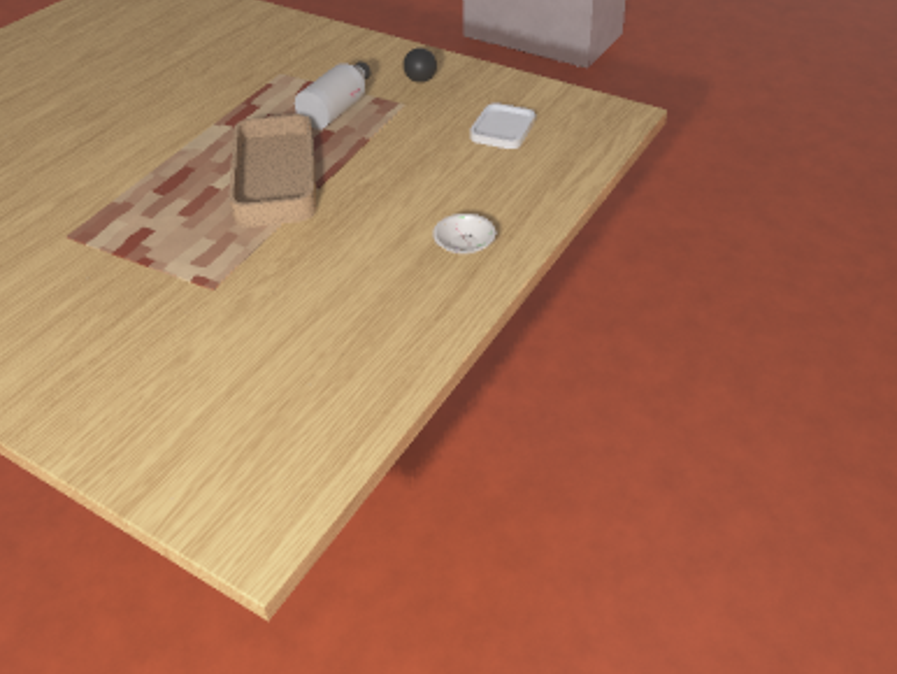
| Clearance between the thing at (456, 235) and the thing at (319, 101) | 0.300 m |
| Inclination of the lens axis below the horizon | 45 degrees |
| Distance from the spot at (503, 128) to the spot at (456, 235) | 0.269 m |
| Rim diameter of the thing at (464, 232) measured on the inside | 0.071 m |
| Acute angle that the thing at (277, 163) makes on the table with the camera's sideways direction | 82 degrees |
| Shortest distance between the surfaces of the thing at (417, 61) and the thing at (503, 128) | 0.124 m |
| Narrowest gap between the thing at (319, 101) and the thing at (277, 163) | 0.020 m |
